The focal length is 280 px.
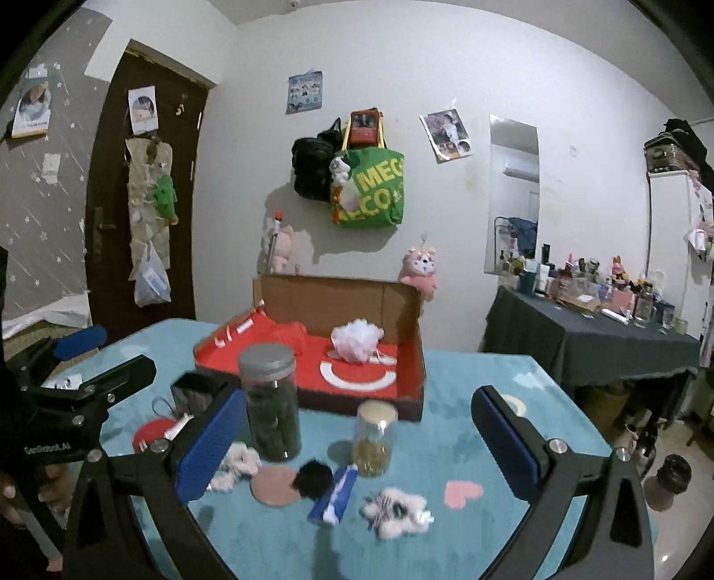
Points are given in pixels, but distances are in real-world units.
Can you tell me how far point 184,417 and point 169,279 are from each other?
1.419m

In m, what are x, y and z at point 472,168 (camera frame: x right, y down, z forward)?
(0.570, -0.702, 1.150)

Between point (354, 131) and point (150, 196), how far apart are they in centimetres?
109.3

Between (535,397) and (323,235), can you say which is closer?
(535,397)

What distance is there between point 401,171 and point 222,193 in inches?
40.88

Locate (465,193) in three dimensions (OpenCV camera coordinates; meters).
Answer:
(0.529, -0.572, 1.193)

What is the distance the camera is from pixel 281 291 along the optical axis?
1.952 ft

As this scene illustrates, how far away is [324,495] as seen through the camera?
0.703 ft

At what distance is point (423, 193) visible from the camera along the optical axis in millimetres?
1228

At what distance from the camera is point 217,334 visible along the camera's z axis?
1.439ft

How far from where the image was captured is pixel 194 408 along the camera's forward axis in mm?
275

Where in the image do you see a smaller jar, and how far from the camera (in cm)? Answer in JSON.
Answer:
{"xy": [375, 437], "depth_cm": 23.9}

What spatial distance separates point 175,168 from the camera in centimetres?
117.4

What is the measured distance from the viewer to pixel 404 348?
0.555 m

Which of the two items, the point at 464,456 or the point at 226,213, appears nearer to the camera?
the point at 464,456

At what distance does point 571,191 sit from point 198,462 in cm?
173.2

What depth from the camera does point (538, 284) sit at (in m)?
1.109

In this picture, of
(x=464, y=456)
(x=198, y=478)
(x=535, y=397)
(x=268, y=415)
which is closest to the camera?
(x=198, y=478)
